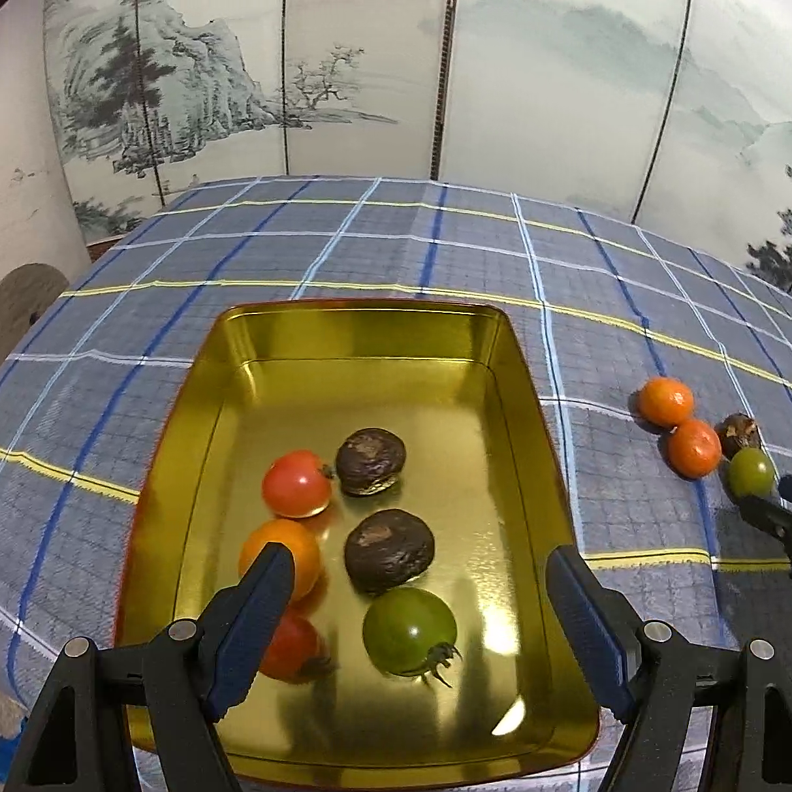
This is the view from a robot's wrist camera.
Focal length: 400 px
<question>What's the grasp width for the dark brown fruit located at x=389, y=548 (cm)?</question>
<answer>~3.8 centimeters</answer>
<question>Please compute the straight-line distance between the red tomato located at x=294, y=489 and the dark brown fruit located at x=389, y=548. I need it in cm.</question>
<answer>~5.2 centimeters</answer>
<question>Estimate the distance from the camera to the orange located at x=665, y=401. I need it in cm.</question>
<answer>~22.5 centimeters</answer>
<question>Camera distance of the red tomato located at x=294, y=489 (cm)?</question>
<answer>~17.5 centimeters</answer>
